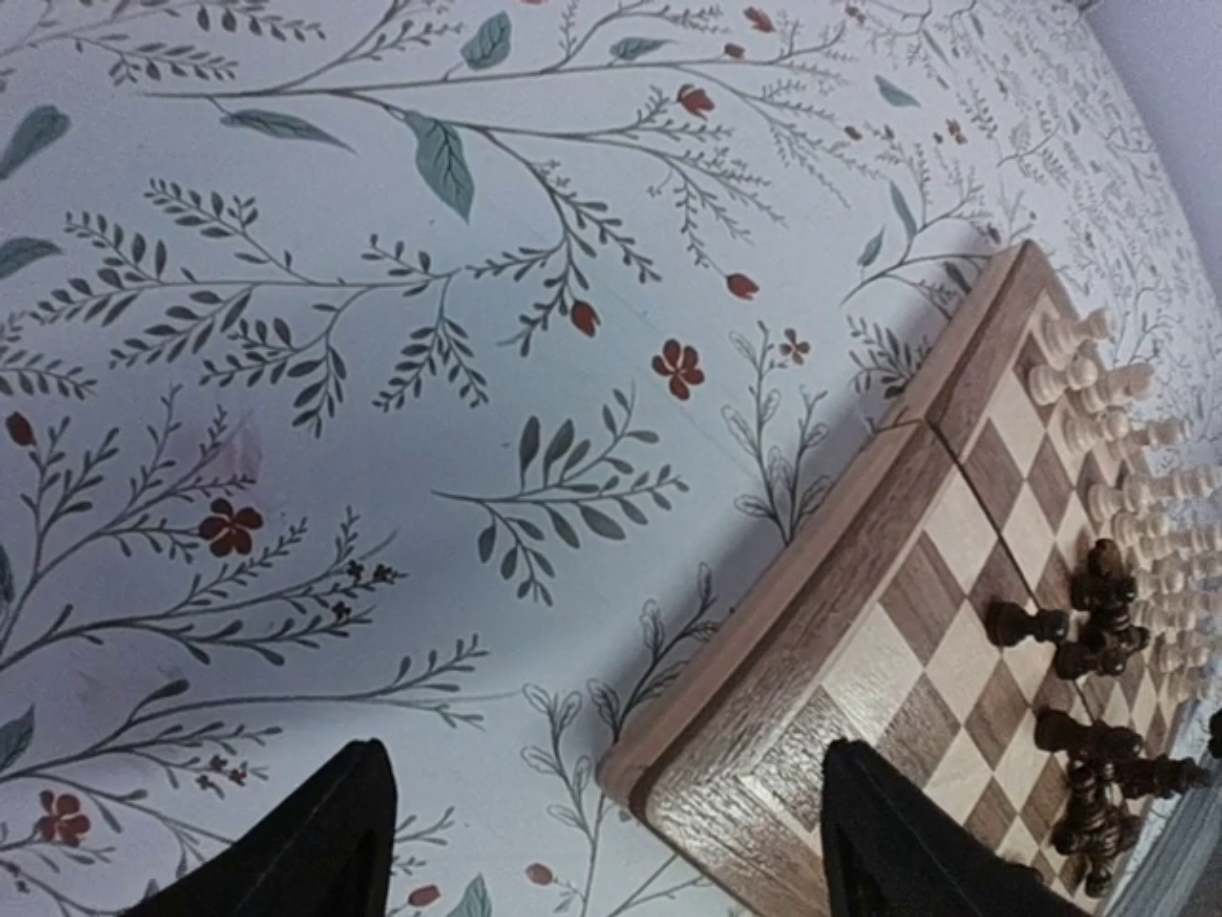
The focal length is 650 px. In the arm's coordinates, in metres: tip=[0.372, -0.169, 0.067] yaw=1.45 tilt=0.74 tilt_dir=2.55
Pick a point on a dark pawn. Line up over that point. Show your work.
Dark pawn: at (1007, 621)
Where the gripper would land: (508, 705)
Offset right in the image ≈ 0.155 m
Offset up in the image ≈ 0.012 m
Image right, in the arm's axes = (cos(yaw), sin(yaw)) = (cos(1.45), sin(1.45)) = (0.121, 0.993)
Image up, in the arm's axes = (-sin(yaw), cos(yaw)) = (-0.993, 0.121)
Move = offset right * image right + offset up * image up = 0.155 * (0.121, 0.993) + 0.012 * (-0.993, 0.121) = (0.007, 0.155) m
Target = tip + move = (0.372, -0.169) + (0.007, 0.155) = (0.379, -0.014) m
Distance to move = sqrt(0.007^2 + 0.155^2) = 0.155 m
Lined up before the move (within 0.02 m)? 0.155 >= 0.02, so no
